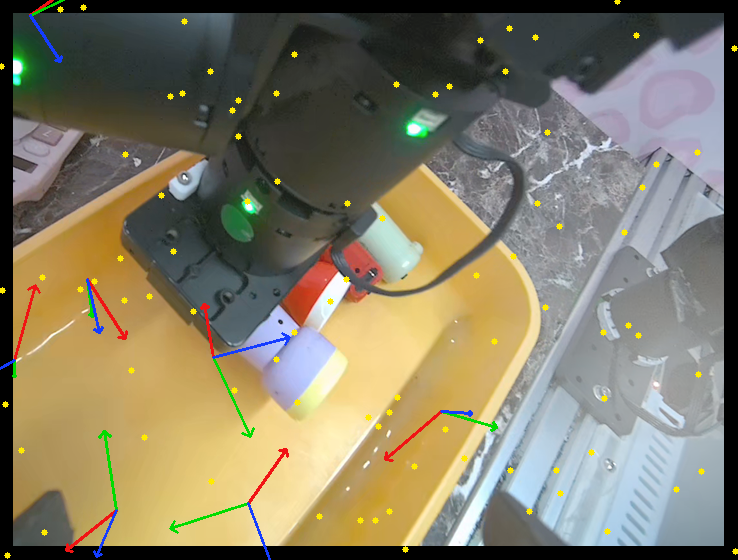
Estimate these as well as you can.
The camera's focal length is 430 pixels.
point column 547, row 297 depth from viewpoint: 0.458 meters.
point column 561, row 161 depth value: 0.564 meters.
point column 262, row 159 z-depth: 0.123 meters.
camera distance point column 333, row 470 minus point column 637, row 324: -0.138 meters.
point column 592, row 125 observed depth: 0.629 meters.
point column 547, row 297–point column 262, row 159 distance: 0.391 meters.
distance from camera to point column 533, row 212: 0.504 meters.
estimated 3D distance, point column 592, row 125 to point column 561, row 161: 0.106 meters.
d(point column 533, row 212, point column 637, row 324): 0.137 meters.
